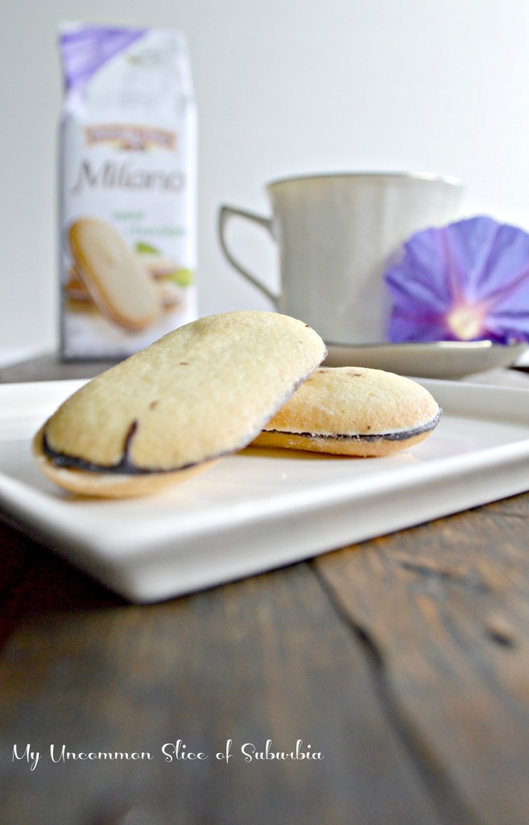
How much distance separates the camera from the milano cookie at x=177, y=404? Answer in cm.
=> It's 27.1 cm away.
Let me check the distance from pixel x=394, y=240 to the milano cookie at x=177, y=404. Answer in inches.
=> The distance is about 9.5 in.
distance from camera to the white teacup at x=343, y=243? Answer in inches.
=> 19.1 in.
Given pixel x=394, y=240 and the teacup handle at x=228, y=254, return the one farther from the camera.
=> That's the teacup handle at x=228, y=254.
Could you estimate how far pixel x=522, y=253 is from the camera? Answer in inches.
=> I'd estimate 18.4 in.
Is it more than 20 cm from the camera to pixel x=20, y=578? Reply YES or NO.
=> YES
